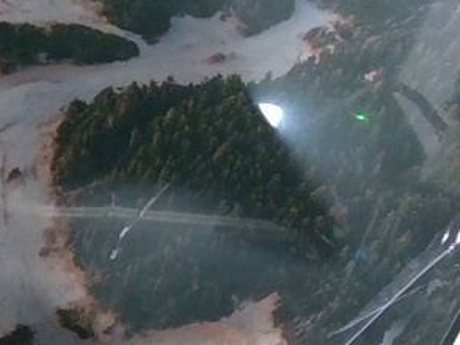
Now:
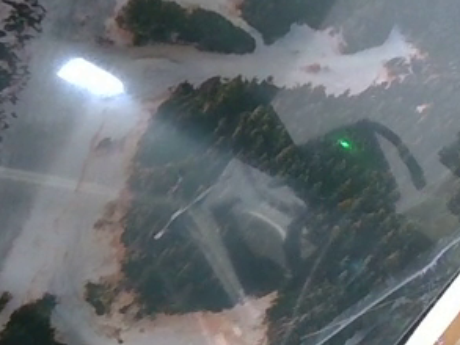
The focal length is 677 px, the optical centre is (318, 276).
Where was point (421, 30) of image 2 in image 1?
out of view
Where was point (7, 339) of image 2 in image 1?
out of view
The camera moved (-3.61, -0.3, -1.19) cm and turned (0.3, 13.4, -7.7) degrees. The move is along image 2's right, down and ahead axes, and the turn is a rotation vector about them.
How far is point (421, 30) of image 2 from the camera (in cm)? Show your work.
In image 1: out of view, so can't triangulate
Estimated depth: about 12.2 cm
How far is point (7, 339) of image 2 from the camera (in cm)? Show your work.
In image 1: out of view, so can't triangulate
Estimated depth: about 12.5 cm
